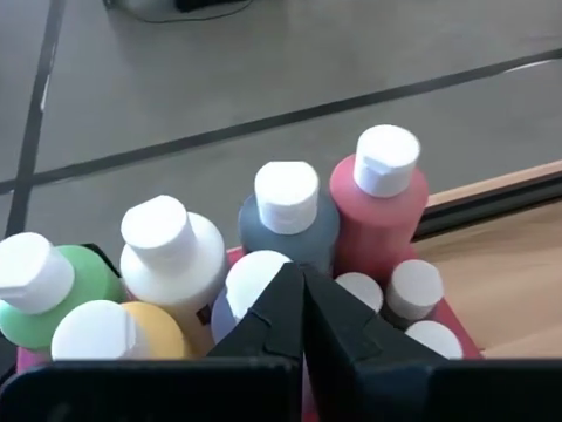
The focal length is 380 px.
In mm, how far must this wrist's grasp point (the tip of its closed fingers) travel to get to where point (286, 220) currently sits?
59

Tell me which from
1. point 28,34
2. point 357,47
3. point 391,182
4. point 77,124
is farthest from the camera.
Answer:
point 28,34

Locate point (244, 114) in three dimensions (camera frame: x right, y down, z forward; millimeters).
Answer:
(-170, -439, 1725)

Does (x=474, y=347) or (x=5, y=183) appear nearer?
(x=474, y=347)

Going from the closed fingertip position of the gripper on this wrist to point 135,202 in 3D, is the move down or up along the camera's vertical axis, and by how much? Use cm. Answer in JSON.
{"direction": "up", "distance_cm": 5.4}

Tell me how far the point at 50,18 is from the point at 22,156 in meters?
1.27

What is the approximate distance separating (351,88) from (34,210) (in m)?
1.47

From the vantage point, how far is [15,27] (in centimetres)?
230.8

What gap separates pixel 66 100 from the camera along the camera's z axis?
185.2cm

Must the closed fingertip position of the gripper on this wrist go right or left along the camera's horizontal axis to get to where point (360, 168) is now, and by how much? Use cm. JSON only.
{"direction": "right", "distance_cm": 3.1}

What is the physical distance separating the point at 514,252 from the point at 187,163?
1.39 meters

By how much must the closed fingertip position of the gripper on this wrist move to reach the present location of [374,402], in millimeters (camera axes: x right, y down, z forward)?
(7, 6, -59)

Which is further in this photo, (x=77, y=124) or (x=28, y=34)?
(x=28, y=34)

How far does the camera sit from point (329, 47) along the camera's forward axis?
6.584ft

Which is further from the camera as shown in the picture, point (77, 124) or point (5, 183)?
point (77, 124)

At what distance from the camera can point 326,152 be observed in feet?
5.13

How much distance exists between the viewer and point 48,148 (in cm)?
165.1

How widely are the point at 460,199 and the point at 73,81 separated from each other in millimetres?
2144

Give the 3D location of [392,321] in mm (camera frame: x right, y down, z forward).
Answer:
(63, 62, 215)

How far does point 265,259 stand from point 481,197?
0.27 meters

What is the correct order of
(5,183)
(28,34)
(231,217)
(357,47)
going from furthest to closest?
(28,34), (357,47), (5,183), (231,217)

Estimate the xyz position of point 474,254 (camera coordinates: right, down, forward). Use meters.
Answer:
(0.162, 0.037, 0.323)

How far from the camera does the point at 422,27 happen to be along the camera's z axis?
207.1 cm

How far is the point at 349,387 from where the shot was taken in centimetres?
6.1

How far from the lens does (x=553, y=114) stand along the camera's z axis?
64.07 inches

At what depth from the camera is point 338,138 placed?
160.7cm

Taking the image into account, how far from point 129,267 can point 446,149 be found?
1.58 metres
